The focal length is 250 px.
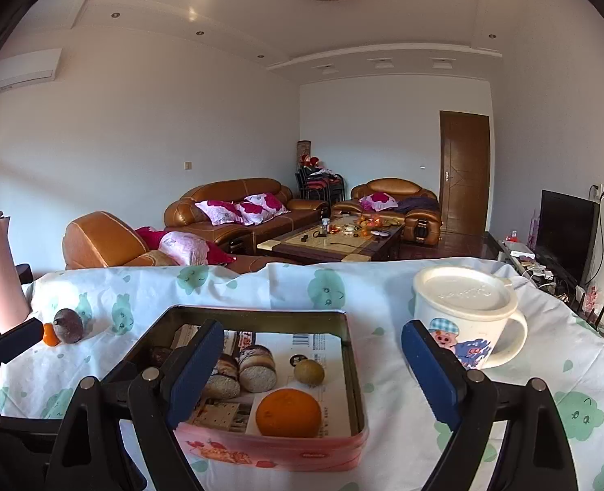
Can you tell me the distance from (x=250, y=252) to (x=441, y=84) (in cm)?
414.3

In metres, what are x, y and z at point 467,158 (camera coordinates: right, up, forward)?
(2.775, 1.502, 3.350)

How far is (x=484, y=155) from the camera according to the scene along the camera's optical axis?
3.183m

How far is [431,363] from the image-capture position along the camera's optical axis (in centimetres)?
7.5

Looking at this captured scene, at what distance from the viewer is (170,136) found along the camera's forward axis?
2.363m

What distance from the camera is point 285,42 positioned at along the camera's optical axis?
269.6 cm

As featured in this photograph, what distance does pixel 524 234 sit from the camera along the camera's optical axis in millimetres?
2073

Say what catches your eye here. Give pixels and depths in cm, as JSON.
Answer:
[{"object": "small greenish fruit", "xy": [309, 372], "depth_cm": 19.8}, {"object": "cartoon pig", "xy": [446, 337], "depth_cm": 15.7}]

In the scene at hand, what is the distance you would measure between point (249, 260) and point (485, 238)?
12.903ft

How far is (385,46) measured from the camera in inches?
102.43

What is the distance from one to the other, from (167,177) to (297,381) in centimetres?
283.1

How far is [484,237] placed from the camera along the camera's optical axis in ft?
11.415

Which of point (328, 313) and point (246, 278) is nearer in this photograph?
point (328, 313)

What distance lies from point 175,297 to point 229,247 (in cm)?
189.3

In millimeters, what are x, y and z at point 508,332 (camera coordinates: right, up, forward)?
(216, -90, 183)

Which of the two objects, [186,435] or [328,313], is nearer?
[186,435]

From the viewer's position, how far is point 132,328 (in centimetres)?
26.9

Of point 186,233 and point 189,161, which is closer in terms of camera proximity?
point 186,233
